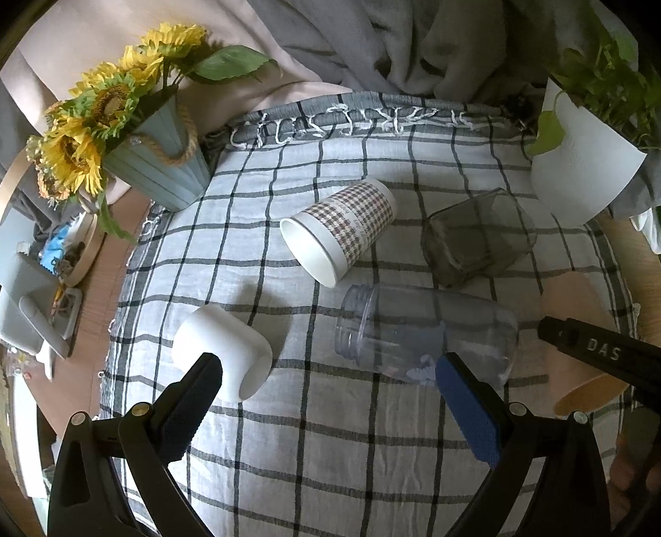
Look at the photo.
Would you say point 384,196 sits under 10 centimeters away from the camera? Reply YES or NO.
Answer: NO
How far off is point 438,311 from whoever took this picture, in centimeters? No need to be exact.
Answer: 15 centimeters
Please tell me the depth of point 242,267 as seen from the camera. Report lengths in centimeters. No need to be exact.
Answer: 28 centimeters
Depth reading at point 193,410, in centimeters? No need to be exact.
Answer: 7 centimeters
What's the z-distance of point 181,328 from the camera, in centimeters? No need to be exact.
Answer: 18 centimeters
